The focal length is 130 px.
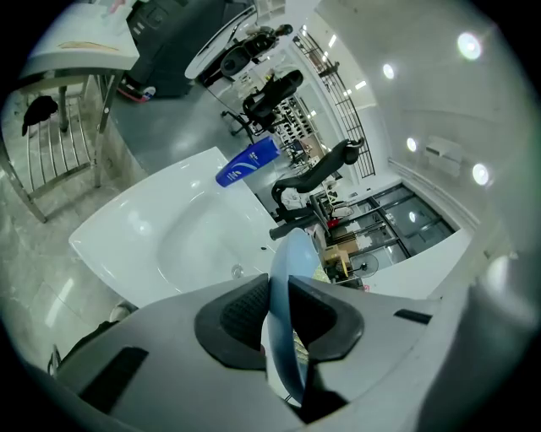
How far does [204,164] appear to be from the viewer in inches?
11.72

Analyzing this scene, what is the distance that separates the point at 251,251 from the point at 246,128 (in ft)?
6.212

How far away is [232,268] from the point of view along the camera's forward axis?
0.391m

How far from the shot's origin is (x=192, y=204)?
244 mm

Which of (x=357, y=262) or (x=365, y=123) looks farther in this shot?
(x=365, y=123)

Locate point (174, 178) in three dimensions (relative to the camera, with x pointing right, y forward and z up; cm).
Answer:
(-19.8, 21.4, 7.2)

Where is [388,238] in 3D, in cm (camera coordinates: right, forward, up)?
(382.5, 337.9, -80.9)

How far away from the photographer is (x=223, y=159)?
362 millimetres

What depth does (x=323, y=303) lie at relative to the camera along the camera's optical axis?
0.212 ft

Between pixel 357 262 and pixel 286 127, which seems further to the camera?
pixel 286 127

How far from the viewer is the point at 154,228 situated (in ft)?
0.525

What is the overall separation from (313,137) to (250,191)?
542.9 centimetres

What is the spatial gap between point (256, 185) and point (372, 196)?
216.10 inches

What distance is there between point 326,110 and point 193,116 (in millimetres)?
5112

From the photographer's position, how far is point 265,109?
4.302 ft

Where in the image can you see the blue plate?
[292,257]

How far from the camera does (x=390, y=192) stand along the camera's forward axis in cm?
437.4

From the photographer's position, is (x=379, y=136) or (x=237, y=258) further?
(x=379, y=136)
